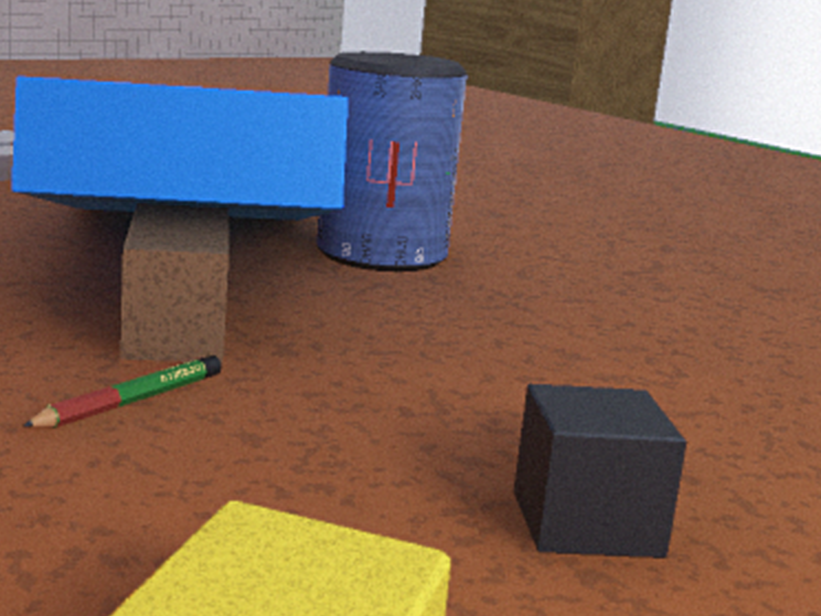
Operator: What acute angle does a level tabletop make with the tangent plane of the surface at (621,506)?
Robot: 90°.
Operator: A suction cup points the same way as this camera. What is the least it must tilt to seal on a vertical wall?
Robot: 17°.
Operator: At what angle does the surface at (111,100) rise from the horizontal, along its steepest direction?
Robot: 75°.
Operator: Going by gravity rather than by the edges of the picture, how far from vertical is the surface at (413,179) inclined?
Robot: 0°.
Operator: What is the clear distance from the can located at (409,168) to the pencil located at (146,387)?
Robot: 18 cm.
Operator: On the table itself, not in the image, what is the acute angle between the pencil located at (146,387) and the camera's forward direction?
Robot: 34°.
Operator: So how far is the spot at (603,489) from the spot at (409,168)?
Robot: 30 cm.
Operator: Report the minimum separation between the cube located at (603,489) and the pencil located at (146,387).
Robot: 14 cm.
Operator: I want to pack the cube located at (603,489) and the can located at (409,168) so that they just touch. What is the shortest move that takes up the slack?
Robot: 26 cm.
